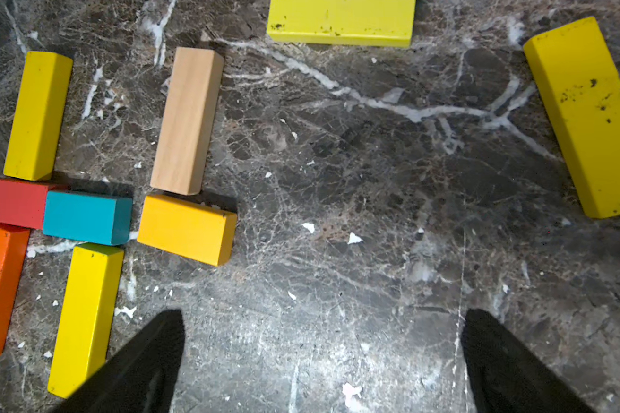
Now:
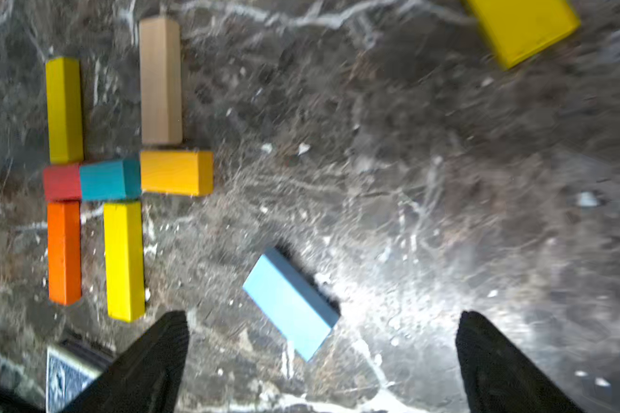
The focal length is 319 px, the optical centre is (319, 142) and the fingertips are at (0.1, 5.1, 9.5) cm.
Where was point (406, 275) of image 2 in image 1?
[453, 405]
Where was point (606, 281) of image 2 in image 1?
out of view
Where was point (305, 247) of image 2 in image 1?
[337, 350]
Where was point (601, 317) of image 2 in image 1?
out of view
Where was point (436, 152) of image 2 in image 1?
[504, 280]
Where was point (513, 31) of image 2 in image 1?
[610, 188]
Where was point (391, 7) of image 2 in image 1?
[477, 120]
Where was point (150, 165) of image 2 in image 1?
[157, 215]
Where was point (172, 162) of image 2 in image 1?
[190, 219]
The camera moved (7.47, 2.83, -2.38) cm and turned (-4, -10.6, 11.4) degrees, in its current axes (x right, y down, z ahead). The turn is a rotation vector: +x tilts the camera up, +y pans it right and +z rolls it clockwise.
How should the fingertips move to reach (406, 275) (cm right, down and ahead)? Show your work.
Match in image 1: (453, 405)
Lens distortion: small
With the camera's turn undone = (453, 405) rotated by (4, 10.6, -11.4) degrees = (572, 358)
Parallax in x = 572 - 406 = 166 px
Pixels from centre = 572 - 319 = 253 px
Depth = (focal length · move right - pixels from centre · move ahead) / parallax = (319 · 7.47 - 253 · (-2.38)) / 166 = (2382.93 - (-602.14)) / 166 = 2985.07 / 166 = 18.0 cm
Right of the camera ≈ 4.9 cm
Down from the camera ≈ 7.0 cm
From the fingertips = (right, down, depth) - fingertips = (4.9, 7.0, 18.0) - (0.1, 5.1, 9.5) = (4.8, 1.9, 8.5) cm
Between the fingers? no
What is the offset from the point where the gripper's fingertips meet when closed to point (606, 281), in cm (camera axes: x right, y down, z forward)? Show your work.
Match in image 1: out of view, so can't triangulate
Depth ≈ 14.7 cm
Right of the camera ≈ 13.3 cm
Down from the camera ≈ 6.0 cm
From the fingertips = (right, down, depth) - fingertips = (13.3, 6.0, 14.7) - (0.1, 5.1, 9.5) = (13.2, 0.9, 5.2) cm
Between the fingers? no
